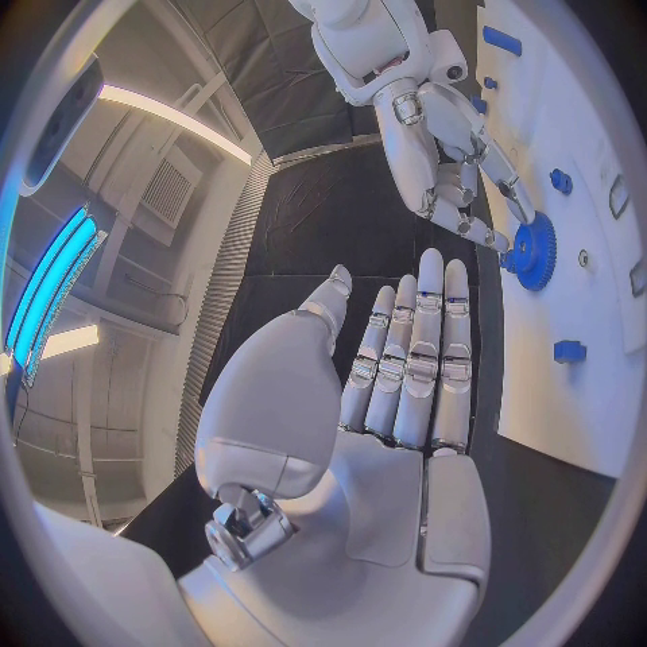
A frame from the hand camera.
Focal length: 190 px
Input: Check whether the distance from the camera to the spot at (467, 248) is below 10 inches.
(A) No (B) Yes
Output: (A)
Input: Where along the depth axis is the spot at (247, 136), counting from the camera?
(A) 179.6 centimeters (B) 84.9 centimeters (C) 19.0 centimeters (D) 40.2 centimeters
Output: (A)
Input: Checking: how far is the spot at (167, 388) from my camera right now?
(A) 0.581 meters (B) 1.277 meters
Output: (B)
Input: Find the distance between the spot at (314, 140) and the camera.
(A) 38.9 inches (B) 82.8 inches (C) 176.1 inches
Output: (A)
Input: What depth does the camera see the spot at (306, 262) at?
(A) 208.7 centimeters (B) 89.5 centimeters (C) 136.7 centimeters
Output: (B)
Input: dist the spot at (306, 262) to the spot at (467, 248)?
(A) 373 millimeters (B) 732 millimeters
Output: (B)
